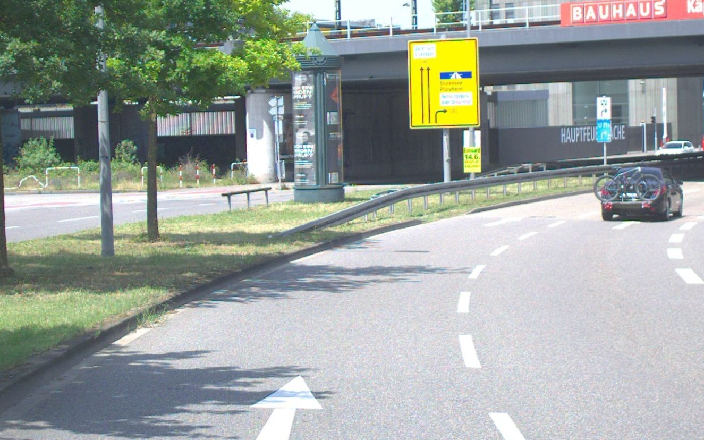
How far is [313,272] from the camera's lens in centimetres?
2801

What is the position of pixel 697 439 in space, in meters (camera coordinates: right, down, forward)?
(2.18, 1.37, 11.55)

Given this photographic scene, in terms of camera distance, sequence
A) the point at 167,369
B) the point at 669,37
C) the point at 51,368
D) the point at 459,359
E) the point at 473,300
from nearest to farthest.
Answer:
the point at 51,368 → the point at 167,369 → the point at 459,359 → the point at 473,300 → the point at 669,37

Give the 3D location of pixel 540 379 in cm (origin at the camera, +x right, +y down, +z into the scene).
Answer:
(151, 128, 1472)

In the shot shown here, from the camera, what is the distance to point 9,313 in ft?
60.9

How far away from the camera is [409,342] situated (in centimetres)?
1766

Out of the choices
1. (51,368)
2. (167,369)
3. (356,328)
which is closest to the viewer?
(51,368)

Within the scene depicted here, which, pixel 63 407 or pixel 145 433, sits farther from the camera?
pixel 63 407

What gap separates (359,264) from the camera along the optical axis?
30230 millimetres

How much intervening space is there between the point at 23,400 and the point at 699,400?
4977 mm

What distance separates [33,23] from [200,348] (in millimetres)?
6691

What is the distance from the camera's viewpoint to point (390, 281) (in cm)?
2638

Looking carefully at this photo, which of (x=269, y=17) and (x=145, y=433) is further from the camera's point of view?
(x=269, y=17)

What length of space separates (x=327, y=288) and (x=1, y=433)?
13.5m

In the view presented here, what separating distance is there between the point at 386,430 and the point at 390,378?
3015mm

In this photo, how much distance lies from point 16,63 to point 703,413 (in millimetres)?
9529

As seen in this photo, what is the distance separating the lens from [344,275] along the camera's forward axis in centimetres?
2757

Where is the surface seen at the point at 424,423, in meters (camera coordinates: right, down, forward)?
(0.48, 1.32, 11.93)

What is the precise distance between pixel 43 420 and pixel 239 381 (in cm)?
265

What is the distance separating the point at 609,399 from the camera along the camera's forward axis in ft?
44.4

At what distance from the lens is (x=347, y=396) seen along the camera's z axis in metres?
13.4

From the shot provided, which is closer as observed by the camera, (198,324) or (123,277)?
(198,324)

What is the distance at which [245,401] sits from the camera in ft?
42.7
